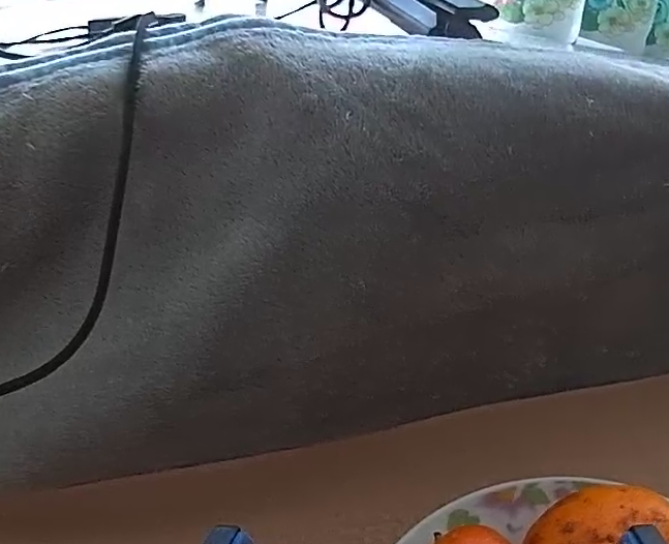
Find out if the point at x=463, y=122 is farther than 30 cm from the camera No.
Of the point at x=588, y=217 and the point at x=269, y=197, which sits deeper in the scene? point at x=588, y=217
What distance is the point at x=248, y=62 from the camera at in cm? 21.9
